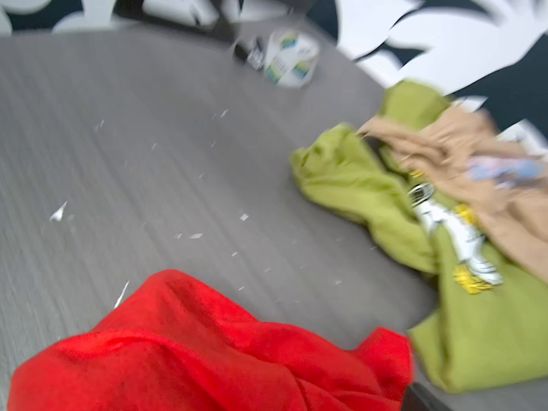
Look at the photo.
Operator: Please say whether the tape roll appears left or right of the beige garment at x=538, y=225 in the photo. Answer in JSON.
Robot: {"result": "left"}
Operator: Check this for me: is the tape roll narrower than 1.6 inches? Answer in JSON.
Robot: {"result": false}
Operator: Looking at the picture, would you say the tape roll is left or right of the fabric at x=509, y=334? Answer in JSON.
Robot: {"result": "left"}
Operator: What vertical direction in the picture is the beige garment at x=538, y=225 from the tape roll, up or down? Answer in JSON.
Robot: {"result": "down"}
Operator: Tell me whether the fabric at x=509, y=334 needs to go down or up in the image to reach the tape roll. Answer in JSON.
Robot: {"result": "up"}
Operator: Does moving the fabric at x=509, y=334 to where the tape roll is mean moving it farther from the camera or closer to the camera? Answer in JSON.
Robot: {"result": "farther"}
